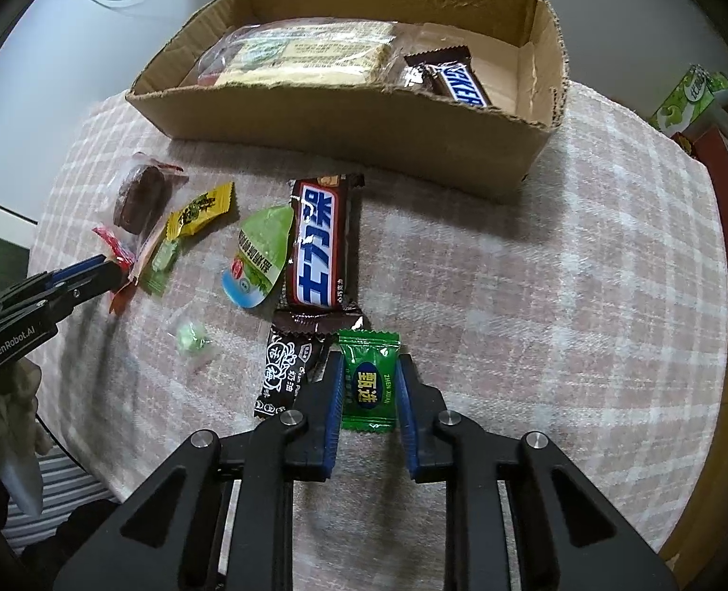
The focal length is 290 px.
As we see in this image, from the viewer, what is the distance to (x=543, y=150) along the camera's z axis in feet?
0.441

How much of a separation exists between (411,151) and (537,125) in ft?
0.188

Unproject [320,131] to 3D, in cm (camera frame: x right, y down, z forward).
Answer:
(-2.0, -7.7, 12.1)

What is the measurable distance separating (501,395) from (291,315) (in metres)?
0.103

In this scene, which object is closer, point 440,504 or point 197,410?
point 440,504

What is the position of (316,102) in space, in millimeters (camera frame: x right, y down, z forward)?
(-19, -76, 96)

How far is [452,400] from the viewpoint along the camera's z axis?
0.122m

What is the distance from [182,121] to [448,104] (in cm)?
16.2

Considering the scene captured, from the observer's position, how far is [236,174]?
0.515 ft

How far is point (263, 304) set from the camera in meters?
0.141

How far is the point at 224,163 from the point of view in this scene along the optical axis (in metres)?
0.160

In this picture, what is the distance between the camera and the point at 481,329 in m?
0.126

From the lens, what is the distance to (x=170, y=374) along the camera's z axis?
0.462ft

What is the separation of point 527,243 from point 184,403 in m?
0.205

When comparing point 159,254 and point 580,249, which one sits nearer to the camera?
point 580,249

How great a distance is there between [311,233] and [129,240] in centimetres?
15.1

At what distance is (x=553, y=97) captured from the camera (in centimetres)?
7.7

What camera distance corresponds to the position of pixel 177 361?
0.465 ft

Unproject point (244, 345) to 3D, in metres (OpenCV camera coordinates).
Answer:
(-0.061, 0.026, 0.139)

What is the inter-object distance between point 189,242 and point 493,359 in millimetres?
180
